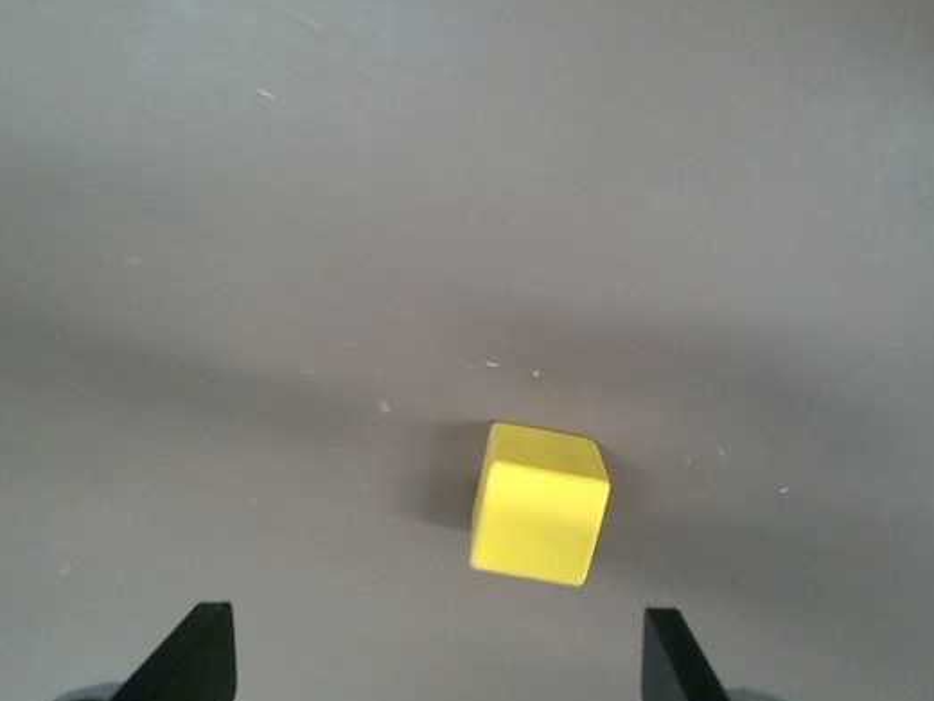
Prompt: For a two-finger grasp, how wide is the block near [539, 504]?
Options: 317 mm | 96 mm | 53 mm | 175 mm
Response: 53 mm

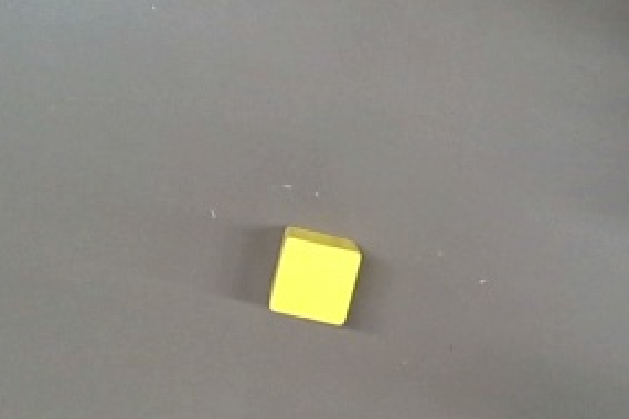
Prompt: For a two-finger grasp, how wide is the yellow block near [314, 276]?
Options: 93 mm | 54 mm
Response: 54 mm

